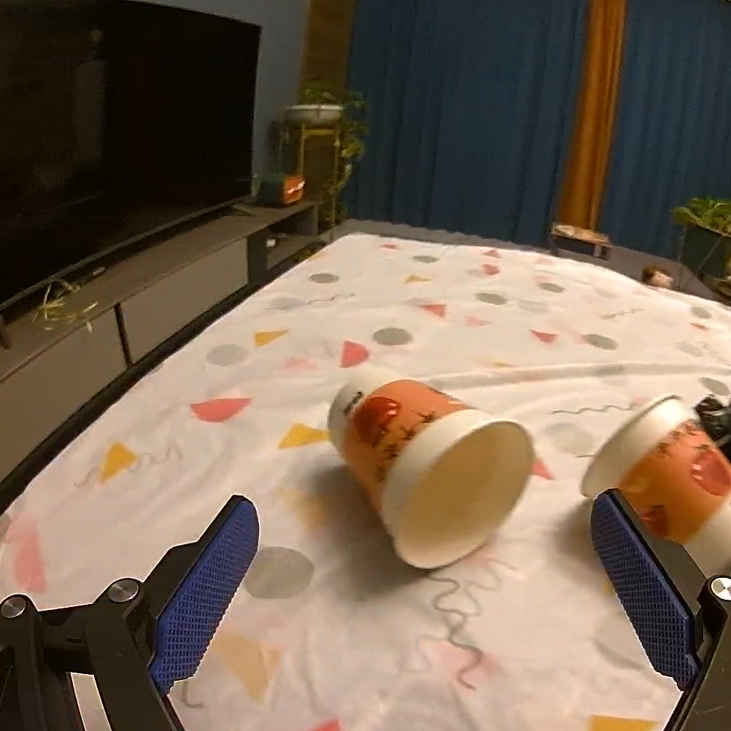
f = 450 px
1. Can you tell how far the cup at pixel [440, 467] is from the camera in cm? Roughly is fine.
16 centimeters.
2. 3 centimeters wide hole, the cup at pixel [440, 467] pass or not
No.
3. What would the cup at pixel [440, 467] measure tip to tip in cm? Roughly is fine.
9 centimeters.
